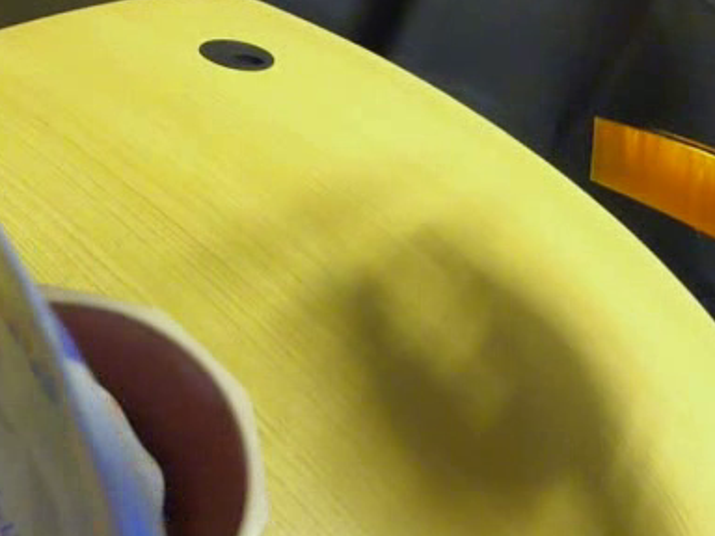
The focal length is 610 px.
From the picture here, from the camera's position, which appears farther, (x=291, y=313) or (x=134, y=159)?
(x=134, y=159)

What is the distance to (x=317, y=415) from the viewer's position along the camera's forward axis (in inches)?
9.11

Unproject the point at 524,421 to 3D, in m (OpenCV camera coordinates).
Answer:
(0.087, 0.076, 0.281)

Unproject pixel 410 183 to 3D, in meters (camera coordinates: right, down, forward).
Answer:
(0.036, -0.059, 0.372)

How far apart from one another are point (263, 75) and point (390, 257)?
0.618ft

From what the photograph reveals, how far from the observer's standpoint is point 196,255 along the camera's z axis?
0.263 m

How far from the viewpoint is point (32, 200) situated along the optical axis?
9.88 inches

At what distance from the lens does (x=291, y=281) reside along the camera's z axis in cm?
27.4

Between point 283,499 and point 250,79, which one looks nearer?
point 283,499

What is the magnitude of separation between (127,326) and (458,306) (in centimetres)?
22.7

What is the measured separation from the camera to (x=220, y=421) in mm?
103

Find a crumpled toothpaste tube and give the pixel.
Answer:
(26, 443)

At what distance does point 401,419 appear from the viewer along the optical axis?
0.816 ft

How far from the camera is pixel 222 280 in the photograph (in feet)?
0.849

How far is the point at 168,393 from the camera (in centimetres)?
11.0

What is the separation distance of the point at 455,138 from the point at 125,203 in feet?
0.871

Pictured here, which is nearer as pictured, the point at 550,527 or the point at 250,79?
the point at 550,527

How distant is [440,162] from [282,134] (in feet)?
0.370
